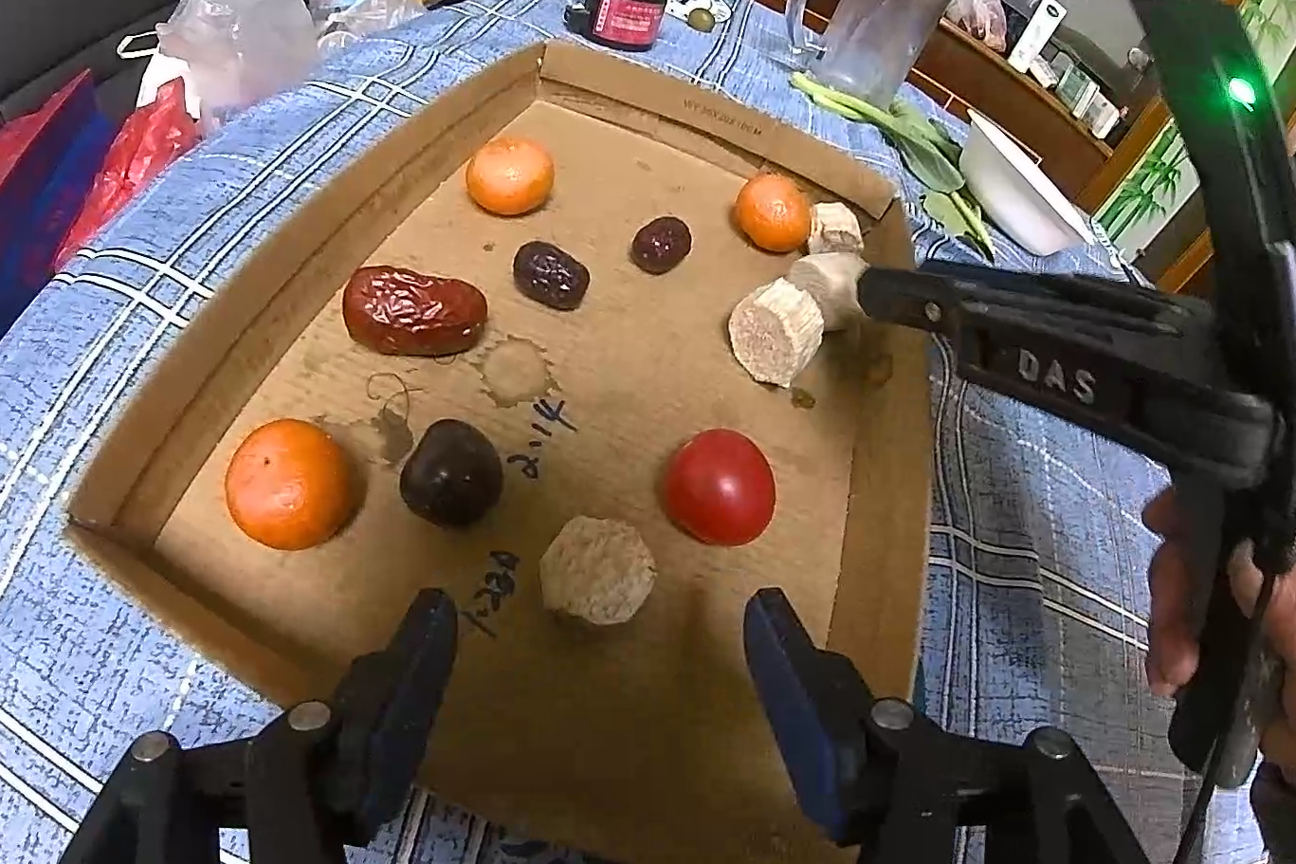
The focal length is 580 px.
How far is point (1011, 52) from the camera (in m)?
0.624
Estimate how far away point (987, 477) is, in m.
0.218
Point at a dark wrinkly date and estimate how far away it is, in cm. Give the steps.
Location: (549, 276)
Edge pixels: (515, 258), (584, 292)
Size in pixels = √((584 − 515)² + (292 − 258)²) = 77 px
Real size ≈ 2.6 cm
Distance = focal length × real size / size in pixels = 580 × 2.6 / 77 = 19.6 cm
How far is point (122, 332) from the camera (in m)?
0.145
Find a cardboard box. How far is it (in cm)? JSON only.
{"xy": [629, 743], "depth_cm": 13.5}
